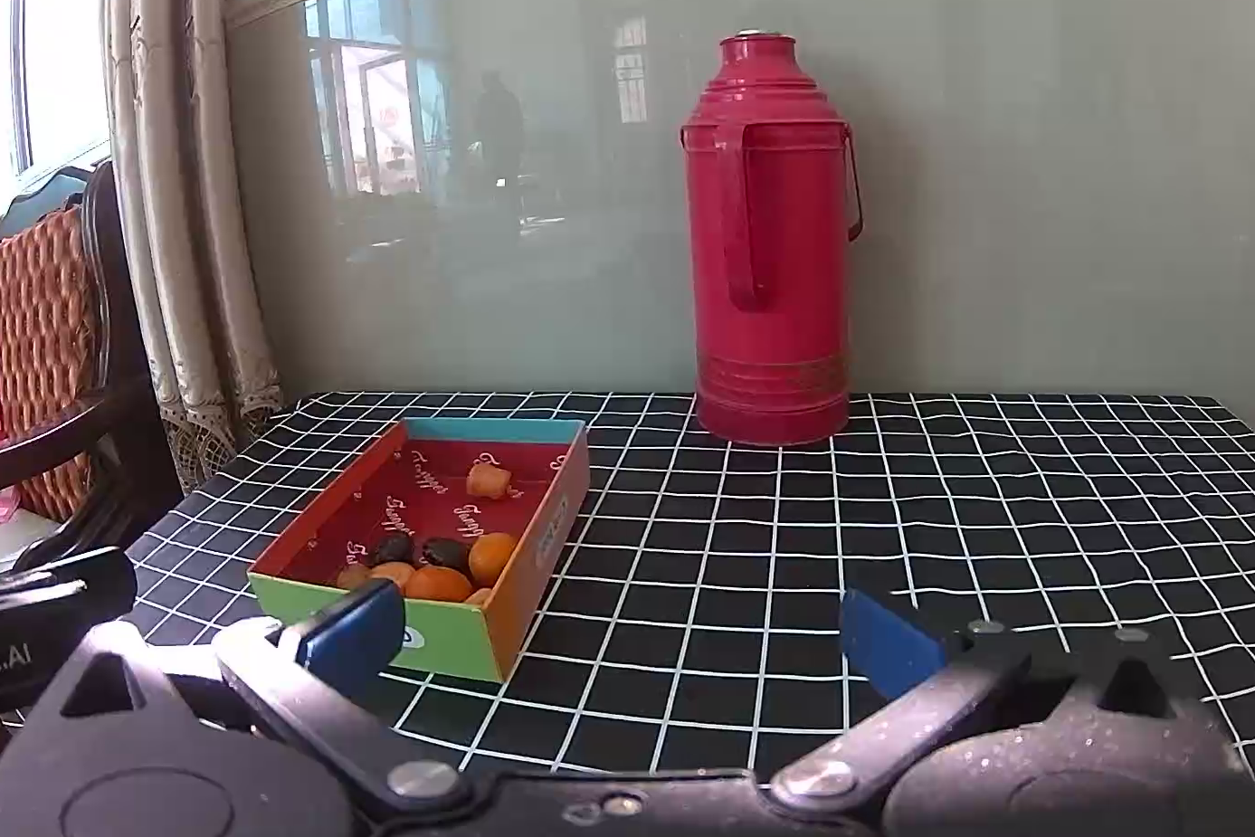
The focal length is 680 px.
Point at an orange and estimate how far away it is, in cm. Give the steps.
Pixel: (437, 582)
Endpoints: (408, 581), (472, 585)
Apparent span = sqrt((472 - 408)^2 + (585 - 581)^2) = 64 px
Physical span ≈ 3.8 cm
Distance from the camera = focal length * physical span / apparent span = 680 * 3.8 / 64 = 40.4 cm
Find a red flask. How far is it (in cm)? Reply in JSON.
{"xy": [764, 141], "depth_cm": 47.7}
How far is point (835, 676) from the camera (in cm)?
33.0
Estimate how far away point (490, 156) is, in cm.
68.2
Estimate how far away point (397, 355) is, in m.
0.798
